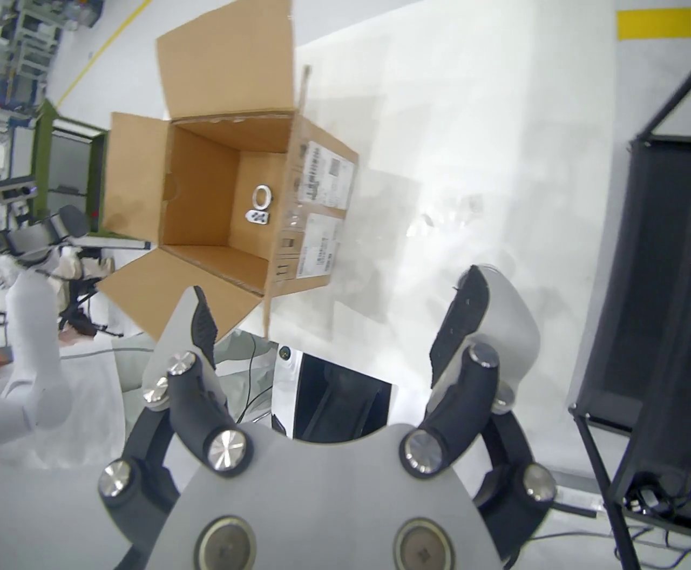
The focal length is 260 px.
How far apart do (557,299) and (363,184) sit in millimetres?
322

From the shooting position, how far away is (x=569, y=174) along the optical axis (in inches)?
11.22

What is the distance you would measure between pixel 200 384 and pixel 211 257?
1.514 feet

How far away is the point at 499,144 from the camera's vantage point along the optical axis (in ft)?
1.063

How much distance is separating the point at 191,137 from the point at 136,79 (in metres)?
2.808

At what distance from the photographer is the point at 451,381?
0.076m

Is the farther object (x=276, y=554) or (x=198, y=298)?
(x=198, y=298)

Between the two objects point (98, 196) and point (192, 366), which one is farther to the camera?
point (98, 196)

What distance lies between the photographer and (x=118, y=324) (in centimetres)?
252.2

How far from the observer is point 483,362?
0.073 metres

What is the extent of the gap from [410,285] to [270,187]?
343 mm

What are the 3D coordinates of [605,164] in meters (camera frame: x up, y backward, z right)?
(0.127, -0.265, 0.314)

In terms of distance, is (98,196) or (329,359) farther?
(98,196)

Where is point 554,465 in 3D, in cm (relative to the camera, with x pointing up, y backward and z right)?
(-61.5, -74.4, 71.4)

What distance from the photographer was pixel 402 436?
0.196 ft

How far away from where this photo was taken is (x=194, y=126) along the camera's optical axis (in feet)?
1.422

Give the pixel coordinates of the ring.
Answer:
(263,196)

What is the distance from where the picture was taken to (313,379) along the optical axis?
86.4 centimetres
